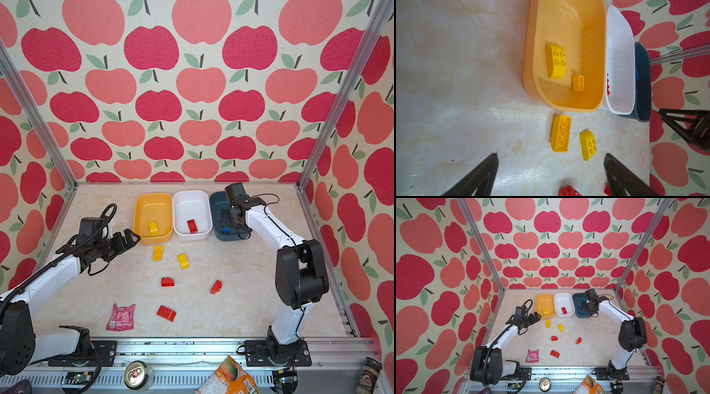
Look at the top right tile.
The small yellow brick located at (579,83) sits on which side of the fingers, left or right? Answer in a sentence.
=> To grasp the small yellow brick located at (579,83), the jaws have to slide right.
How far away is the rounded yellow brick located at (555,60) from the hand's fingertips? Answer in a sentence.
=> The gap between the jaw tips and the rounded yellow brick located at (555,60) is about 6.2 inches.
Looking down the gripper's axis, how far ahead of the tips is the small yellow brick located at (579,83)? Answer in a sentence.
=> Only counting the approach direction, the small yellow brick located at (579,83) is forward of the fingertip plane by 6.5 inches.
